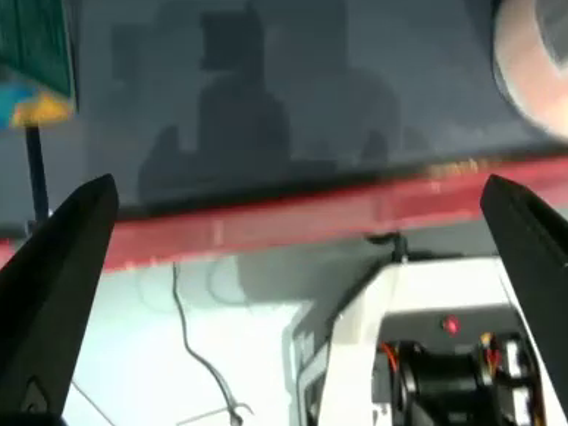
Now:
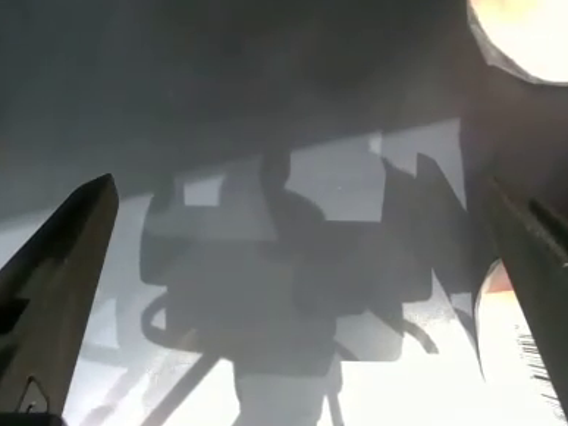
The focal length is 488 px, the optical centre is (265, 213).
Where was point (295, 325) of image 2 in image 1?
[380, 38]
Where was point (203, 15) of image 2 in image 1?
out of view
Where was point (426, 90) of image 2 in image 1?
out of view
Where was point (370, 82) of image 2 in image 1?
out of view
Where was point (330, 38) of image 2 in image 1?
out of view
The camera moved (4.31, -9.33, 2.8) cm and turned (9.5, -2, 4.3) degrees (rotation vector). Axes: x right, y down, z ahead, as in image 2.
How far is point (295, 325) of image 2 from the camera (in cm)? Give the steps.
In image 1: (380, 38)
Lens distortion: small
Corrected for the turn = (380, 38) rotated by (-9.5, 2, -4.3) degrees = (382, 116)
Shift in y = 116 - 325 = -209 px
Pixels from centre = 116 - 213 = -97 px
Depth = (focal length * move down - pixels from centre * move ahead) / shift = (488 * (-9.33) - (-97) * 2.8) / (-209) = (-4553.04 - (-271.6)) / (-209) = -4281.44 / (-209) = 20.5 cm
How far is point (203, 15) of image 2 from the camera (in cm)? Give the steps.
In image 1: out of view, so can't triangulate
Depth by eye ≈ 23.5 cm
